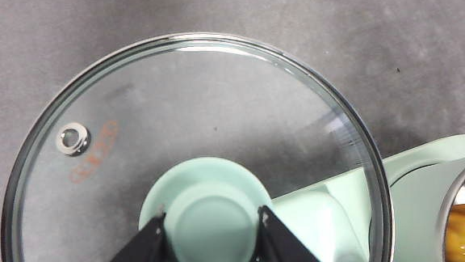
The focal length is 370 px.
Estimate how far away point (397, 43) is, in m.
0.428
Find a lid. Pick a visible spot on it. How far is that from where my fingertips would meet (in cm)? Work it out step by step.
Where the fingertips would meet: pixel (215, 221), depth ≈ 12.3 cm
Lid: pixel (169, 100), depth ≈ 38.0 cm
Forward = object depth − fingertip depth = 38.0 − 12.3 = 25.7 cm
Right of the fingertips ≈ -4.5 cm
Down from the fingertips ≈ -6.3 cm
Straight-line distance = √(forward² + right² + down²) = √(25.7² + (-4.5)² + (-6.3)²) = 26.8 cm
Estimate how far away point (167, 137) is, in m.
0.372
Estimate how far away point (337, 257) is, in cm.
28.4
